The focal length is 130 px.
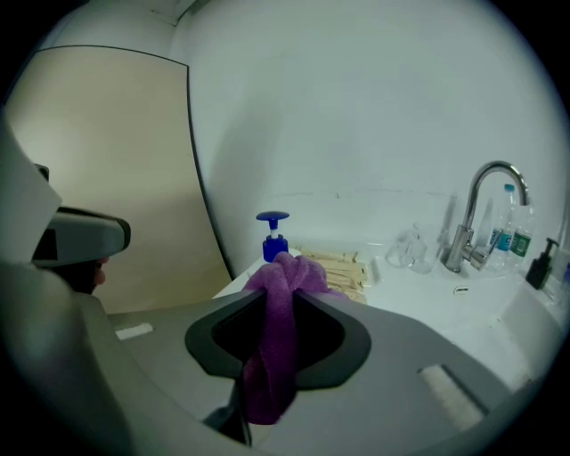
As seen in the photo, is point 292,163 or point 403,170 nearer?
point 403,170

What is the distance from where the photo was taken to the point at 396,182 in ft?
0.85

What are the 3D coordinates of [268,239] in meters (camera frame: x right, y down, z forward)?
(-0.019, 0.015, 0.149)

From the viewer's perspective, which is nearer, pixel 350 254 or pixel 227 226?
pixel 350 254

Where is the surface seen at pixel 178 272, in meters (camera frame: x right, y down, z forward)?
(-0.402, 0.178, 0.415)

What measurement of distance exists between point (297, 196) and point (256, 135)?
9.29 inches

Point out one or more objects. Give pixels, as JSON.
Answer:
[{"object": "chrome faucet", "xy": [472, 214]}, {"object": "clear glass", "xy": [409, 249]}]

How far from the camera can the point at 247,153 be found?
0.40 metres

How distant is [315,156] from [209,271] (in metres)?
0.58

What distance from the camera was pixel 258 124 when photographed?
35.8 centimetres

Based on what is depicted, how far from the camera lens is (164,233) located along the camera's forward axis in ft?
1.28

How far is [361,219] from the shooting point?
322 millimetres

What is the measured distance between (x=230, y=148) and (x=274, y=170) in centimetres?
20.6

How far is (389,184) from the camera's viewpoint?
0.27m

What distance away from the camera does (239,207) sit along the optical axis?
0.48 metres

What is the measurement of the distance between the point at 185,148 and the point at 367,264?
2.594 ft

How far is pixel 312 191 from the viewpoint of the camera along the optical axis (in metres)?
0.36

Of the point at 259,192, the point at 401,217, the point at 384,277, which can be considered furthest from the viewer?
the point at 259,192
